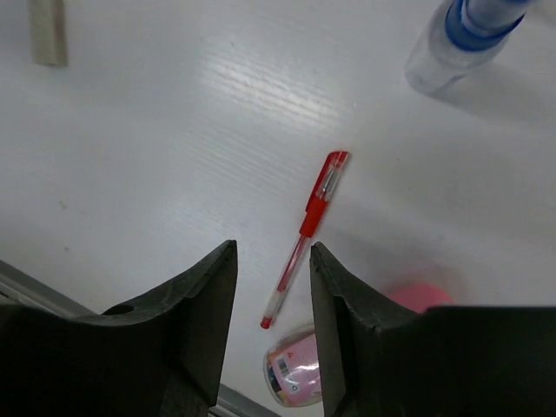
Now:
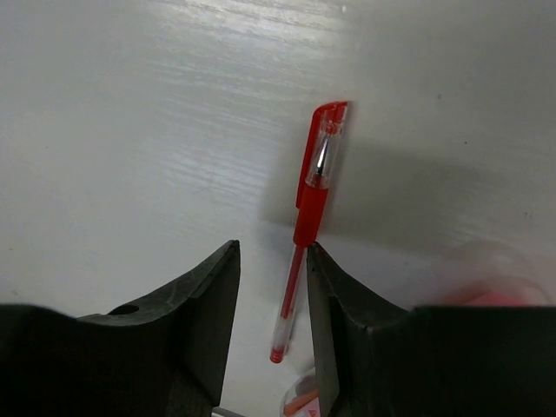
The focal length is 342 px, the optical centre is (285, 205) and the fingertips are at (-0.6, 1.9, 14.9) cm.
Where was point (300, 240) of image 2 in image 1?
[304, 232]
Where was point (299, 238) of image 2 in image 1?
[303, 231]
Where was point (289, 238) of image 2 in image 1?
[296, 230]
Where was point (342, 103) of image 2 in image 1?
[345, 152]
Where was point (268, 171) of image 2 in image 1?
[291, 183]
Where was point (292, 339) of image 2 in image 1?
[281, 308]
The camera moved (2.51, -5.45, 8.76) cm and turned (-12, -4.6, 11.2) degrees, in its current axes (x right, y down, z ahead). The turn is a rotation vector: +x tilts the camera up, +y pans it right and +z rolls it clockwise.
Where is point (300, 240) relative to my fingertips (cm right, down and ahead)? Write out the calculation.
Match in image 1: (304, 232)
Lens distortion: small
With the camera's turn undone = (304, 232) rotated by (12, 4.6, -11.2) degrees = (330, 153)
Parallax in y = 153 - 240 = -87 px
Pixels from centre = 153 - 205 = -52 px
Depth = (focal length * move down - pixels from centre * move ahead) / parallax = (342 * (-5.45) - (-52) * 8.76) / (-87) = (-1863.9 - (-455.52)) / (-87) = -1408.38 / (-87) = 16.2 cm
Right of the camera = (x - centre x) * depth / focal length = (300 - 285) * 16.2 / 342 = 0.7 cm
Down from the camera = (y - centre y) * depth / focal length = (240 - 205) * 16.2 / 342 = 1.7 cm
From the fingertips = (right, down, depth) - fingertips = (0.7, 1.7, 16.2) - (-0.6, 1.9, 14.9) = (1.3, -0.2, 1.3) cm
Between the fingers? maybe
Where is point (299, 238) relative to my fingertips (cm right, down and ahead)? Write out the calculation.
Match in image 1: (303, 231)
Lens distortion: small
With the camera's turn undone = (303, 231) rotated by (12, 4.6, -11.2) degrees = (329, 153)
Parallax in y = 153 - 238 = -85 px
Pixels from centre = 153 - 205 = -52 px
Depth = (focal length * move down - pixels from centre * move ahead) / parallax = (342 * (-5.45) - (-52) * 8.76) / (-85) = (-1863.9 - (-455.52)) / (-85) = -1408.38 / (-85) = 16.6 cm
Right of the camera = (x - centre x) * depth / focal length = (299 - 285) * 16.6 / 342 = 0.7 cm
Down from the camera = (y - centre y) * depth / focal length = (238 - 205) * 16.6 / 342 = 1.6 cm
From the fingertips = (right, down, depth) - fingertips = (0.7, 1.6, 16.6) - (-0.6, 1.9, 14.9) = (1.3, -0.3, 1.7) cm
Between the fingers? maybe
